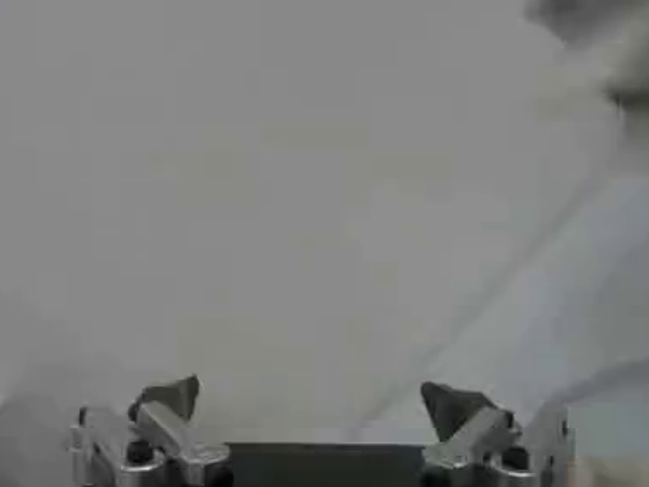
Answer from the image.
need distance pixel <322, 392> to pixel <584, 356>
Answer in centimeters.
33.6 cm
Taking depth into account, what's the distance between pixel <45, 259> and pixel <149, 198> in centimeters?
15.4 cm
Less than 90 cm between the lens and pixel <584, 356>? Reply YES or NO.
YES
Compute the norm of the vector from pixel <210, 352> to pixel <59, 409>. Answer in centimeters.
21.6 cm
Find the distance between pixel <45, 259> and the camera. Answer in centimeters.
67.9 cm
